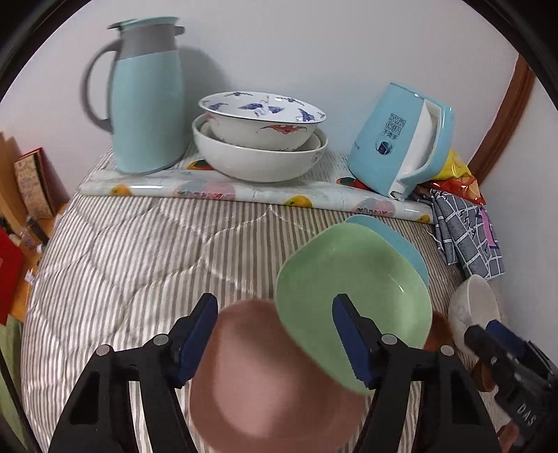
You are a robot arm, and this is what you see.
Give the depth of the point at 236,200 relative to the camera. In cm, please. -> 27.5 cm
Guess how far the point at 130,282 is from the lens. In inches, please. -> 7.3 in
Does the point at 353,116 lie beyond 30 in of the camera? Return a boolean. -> false
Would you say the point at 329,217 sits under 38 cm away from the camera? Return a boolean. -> true
